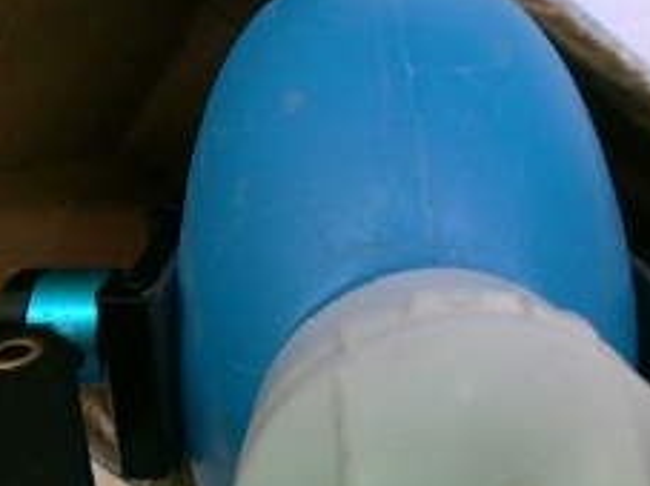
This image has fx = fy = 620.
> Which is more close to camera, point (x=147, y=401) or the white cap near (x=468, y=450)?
the white cap near (x=468, y=450)
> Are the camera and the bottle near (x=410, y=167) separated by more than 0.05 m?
yes
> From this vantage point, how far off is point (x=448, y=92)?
roughly 0.077 m
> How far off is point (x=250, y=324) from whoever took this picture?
roughly 0.077 m
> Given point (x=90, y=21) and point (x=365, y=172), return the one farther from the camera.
point (x=90, y=21)
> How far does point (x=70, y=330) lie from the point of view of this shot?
roughly 0.080 m
